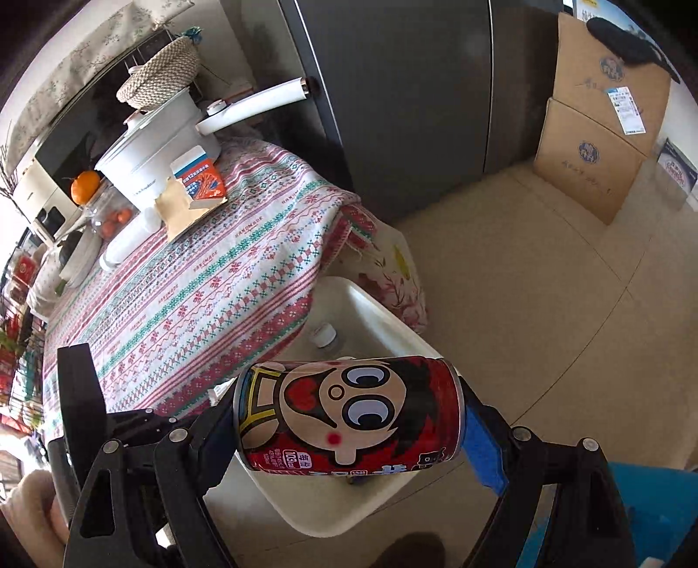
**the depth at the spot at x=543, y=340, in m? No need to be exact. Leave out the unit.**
0.45

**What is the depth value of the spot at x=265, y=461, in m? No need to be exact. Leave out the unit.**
0.08

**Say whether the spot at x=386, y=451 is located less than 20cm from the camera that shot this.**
Yes

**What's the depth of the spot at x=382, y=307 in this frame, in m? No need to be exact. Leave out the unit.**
0.27

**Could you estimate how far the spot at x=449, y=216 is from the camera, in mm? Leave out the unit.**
631

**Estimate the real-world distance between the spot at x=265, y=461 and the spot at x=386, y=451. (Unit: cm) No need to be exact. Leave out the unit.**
4

